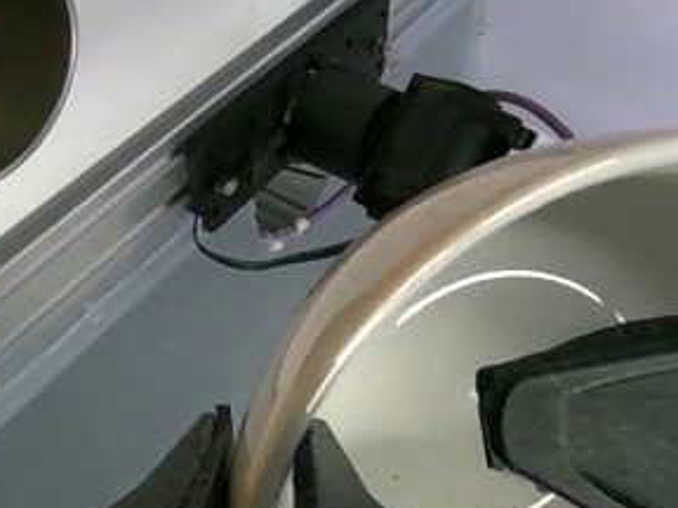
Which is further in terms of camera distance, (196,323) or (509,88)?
(509,88)

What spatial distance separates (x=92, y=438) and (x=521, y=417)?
0.486m

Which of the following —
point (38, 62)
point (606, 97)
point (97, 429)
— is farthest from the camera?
point (606, 97)

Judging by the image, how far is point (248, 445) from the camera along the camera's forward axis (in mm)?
116

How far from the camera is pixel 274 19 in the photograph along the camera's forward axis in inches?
21.11

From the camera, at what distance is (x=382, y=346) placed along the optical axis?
163 millimetres

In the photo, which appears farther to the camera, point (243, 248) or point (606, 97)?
point (606, 97)

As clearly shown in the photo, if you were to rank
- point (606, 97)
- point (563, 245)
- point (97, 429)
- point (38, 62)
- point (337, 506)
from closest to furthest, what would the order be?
1. point (337, 506)
2. point (563, 245)
3. point (38, 62)
4. point (97, 429)
5. point (606, 97)

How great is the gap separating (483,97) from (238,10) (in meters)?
0.140

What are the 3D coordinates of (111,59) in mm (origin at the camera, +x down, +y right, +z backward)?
(-89, -105, -429)

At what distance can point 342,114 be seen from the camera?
1.790 feet

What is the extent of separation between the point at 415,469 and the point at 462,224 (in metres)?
0.080

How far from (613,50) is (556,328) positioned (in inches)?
25.38

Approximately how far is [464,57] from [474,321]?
2.216 feet

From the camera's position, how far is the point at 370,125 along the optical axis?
0.539 metres

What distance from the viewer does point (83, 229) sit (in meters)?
0.453

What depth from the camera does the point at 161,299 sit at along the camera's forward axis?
0.551 meters

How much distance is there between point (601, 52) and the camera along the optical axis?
0.772 meters

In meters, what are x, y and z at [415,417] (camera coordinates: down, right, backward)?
(0.031, 0.014, -0.172)

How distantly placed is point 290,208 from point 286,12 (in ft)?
0.458

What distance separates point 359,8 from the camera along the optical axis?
594 millimetres

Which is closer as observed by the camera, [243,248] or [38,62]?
[38,62]

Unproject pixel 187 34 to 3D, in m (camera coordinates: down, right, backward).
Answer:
(-0.110, -0.077, -0.470)
